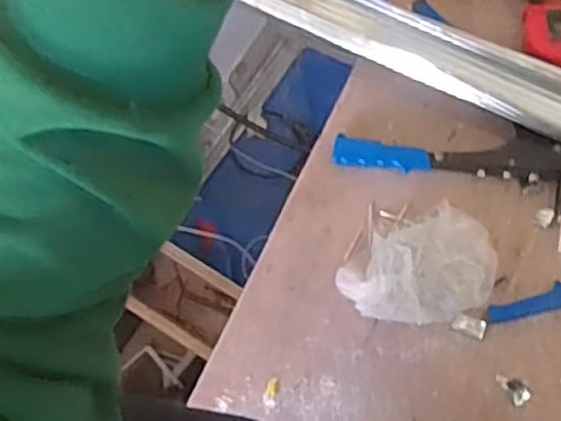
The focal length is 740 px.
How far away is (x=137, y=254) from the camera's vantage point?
30.2 cm

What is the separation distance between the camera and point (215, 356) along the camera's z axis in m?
0.724

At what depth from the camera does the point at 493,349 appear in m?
0.677

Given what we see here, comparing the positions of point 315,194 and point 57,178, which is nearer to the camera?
point 57,178

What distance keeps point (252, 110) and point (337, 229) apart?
0.827 meters

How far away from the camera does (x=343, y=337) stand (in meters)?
0.710

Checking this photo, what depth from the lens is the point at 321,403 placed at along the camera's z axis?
2.292 ft

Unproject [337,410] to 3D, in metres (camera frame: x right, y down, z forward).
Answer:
(0.055, 0.190, 0.694)

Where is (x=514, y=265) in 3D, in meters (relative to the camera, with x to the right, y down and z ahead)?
(0.229, 0.053, 0.695)

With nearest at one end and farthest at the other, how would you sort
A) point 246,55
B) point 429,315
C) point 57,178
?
point 57,178, point 429,315, point 246,55

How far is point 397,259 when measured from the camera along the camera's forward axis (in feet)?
2.240

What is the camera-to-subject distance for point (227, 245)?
4.579 ft

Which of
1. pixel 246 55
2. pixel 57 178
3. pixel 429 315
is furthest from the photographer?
pixel 246 55

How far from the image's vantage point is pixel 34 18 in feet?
0.780

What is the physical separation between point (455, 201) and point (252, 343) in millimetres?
241

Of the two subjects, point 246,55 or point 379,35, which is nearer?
point 379,35

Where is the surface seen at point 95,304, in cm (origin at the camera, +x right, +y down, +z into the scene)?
(-6.9, 3.7, 30.3)

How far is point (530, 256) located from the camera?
69.2 centimetres

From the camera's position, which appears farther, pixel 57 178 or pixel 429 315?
pixel 429 315

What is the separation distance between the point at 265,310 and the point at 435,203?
0.642 feet

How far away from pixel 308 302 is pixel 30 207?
0.481m

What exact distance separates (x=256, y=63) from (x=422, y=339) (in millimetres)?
924

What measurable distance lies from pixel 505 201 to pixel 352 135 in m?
0.172
